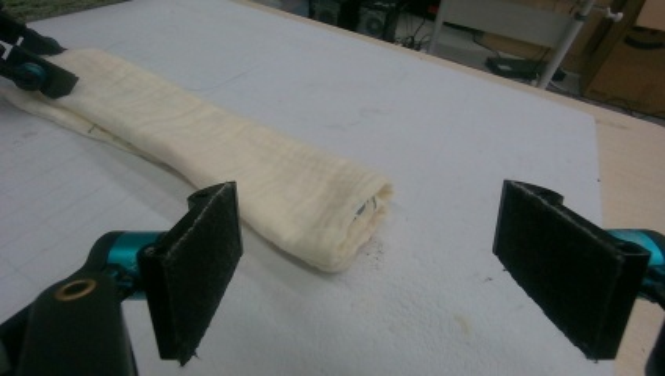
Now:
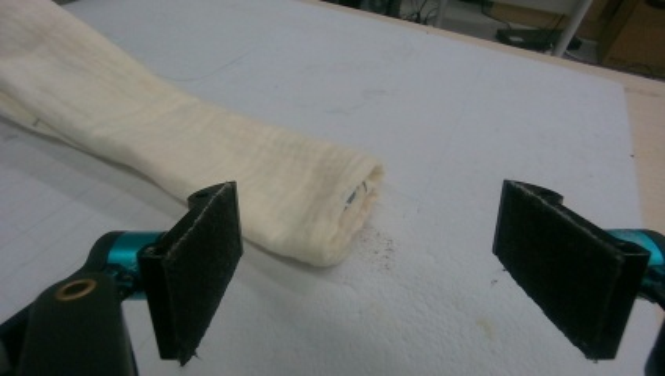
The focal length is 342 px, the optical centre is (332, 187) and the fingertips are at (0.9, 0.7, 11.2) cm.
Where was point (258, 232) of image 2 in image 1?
[273, 232]
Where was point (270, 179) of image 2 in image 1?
[288, 185]
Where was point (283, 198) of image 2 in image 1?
[298, 203]
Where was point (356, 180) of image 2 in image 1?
[367, 195]
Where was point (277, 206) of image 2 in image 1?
[292, 210]
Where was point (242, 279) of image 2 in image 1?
[253, 277]
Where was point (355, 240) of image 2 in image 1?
[360, 251]
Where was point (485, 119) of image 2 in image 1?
[470, 141]
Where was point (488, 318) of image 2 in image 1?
[465, 315]
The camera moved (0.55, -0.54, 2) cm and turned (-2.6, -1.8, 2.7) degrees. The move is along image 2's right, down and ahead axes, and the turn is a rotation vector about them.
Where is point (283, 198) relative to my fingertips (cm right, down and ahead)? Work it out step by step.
Same point in image 1: (298, 203)
Lens distortion: small, but there's too little parallax to triangulate reliably
Depth ~ 18.3 cm
Right of the camera = (x - centre x) * depth / focal length = (283 - 332) * 18.3 / 342 = -2.6 cm
Down from the camera = (y - centre y) * depth / focal length = (198 - 187) * 18.3 / 342 = 0.6 cm
Offset = (right, down, depth) - fingertips = (-2.6, 0.6, 18.3) - (0.9, 0.7, 11.2) = (-3.5, -0.1, 7.1) cm
Between the fingers? no
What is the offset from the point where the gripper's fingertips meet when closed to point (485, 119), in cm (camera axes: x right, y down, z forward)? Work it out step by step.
Same point in image 1: (470, 141)
Lens distortion: small
Without the rotation = (470, 141) rotated by (2.6, 1.8, -2.7) degrees = (481, 118)
Disparity in x = 481 - 485 = -4 px, too small to triangulate
Depth ~ 26.7 cm
Right of the camera = (x - centre x) * depth / focal length = (485 - 332) * 26.7 / 342 = 11.9 cm
Down from the camera = (y - centre y) * depth / focal length = (119 - 187) * 26.7 / 342 = -5.3 cm
Offset = (right, down, depth) - fingertips = (11.9, -5.3, 26.7) - (0.9, 0.7, 11.2) = (11.0, -6.0, 15.5) cm
Between the fingers? no
